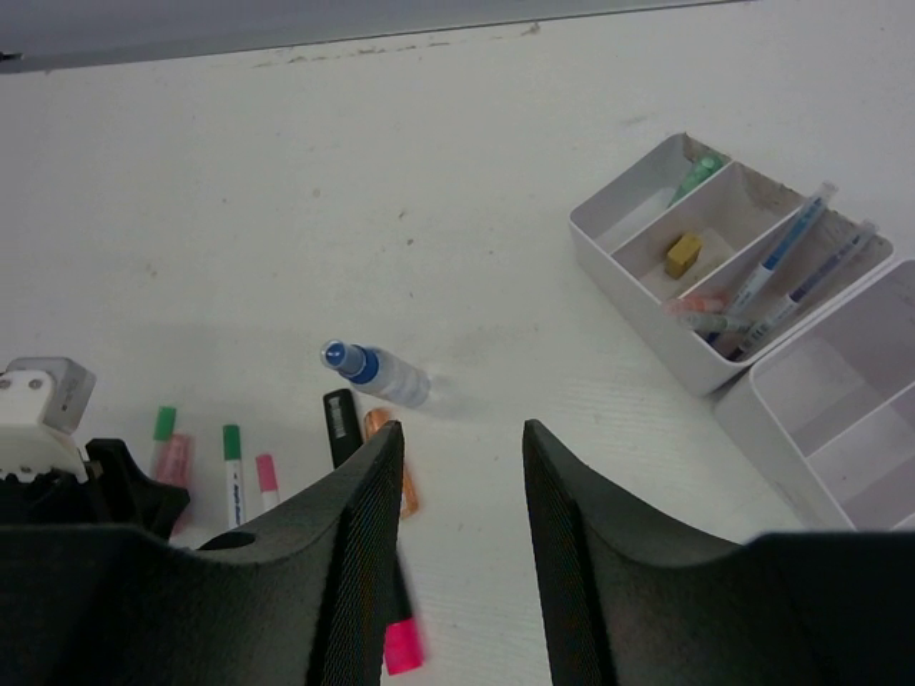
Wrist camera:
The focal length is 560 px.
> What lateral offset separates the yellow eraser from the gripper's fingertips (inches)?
5.8 in to the right
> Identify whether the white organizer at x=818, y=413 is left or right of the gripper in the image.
Right
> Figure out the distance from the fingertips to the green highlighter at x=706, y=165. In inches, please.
10.7 in
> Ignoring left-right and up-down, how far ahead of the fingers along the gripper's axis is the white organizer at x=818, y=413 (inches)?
4.8 in
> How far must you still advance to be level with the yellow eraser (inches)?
8.3 in
